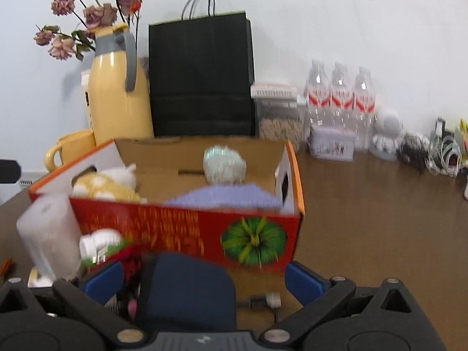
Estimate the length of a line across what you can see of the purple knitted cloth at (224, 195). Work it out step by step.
True span ≈ 12.9 cm
Edges: (180, 195), (275, 196)
Apparent span = √((275 - 180)² + (196 - 195)²) = 95 px
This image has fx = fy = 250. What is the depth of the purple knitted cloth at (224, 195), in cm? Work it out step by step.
Depth = focal length · true span / apparent span = 250 · 12.9 / 95 = 33.9 cm
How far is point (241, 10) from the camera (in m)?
0.503
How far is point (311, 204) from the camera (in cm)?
34.1
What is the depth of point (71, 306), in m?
0.066
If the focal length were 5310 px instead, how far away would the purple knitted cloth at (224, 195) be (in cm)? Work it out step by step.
Depth = focal length · true span / apparent span = 5310 · 12.9 / 95 = 721.0 cm
